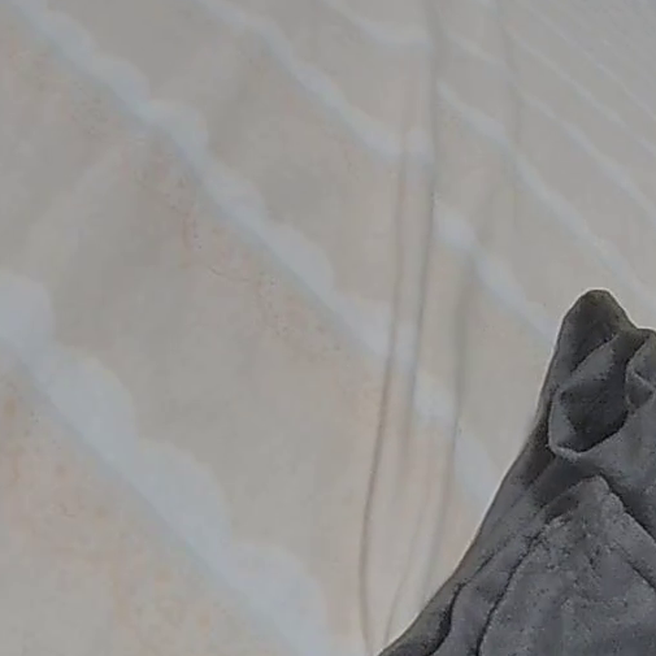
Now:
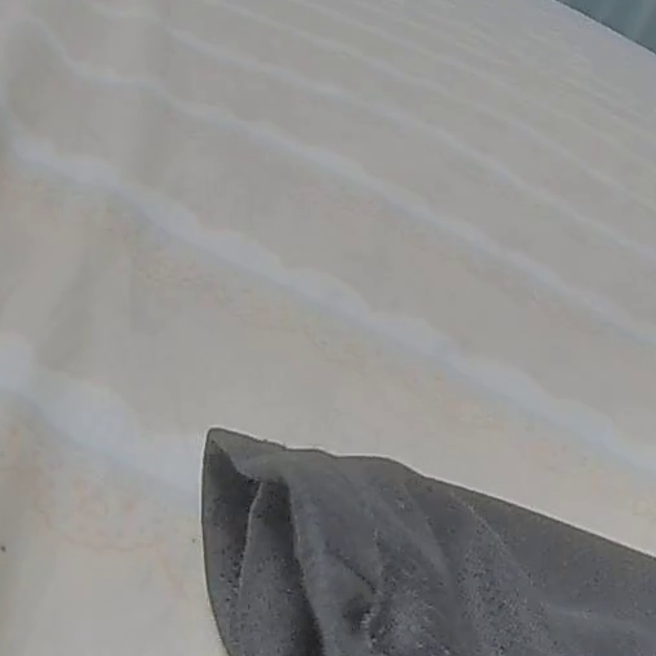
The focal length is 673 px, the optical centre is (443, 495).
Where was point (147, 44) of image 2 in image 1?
[492, 30]
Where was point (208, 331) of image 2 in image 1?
[555, 256]
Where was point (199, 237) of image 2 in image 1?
[545, 195]
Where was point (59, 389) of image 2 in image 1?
[484, 255]
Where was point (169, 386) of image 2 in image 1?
[536, 277]
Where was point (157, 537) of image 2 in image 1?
[537, 354]
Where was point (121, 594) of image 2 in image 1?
[521, 374]
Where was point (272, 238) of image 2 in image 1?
[584, 212]
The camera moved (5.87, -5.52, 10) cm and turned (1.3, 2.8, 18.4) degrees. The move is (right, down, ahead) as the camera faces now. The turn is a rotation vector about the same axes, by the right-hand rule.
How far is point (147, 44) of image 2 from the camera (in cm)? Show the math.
In image 1: (492, 30)
Lens distortion: too large to triangulate
Depth: about 25.5 cm
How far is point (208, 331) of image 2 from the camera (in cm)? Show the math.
In image 1: (555, 256)
Lens distortion: too large to triangulate
Depth: about 16.0 cm
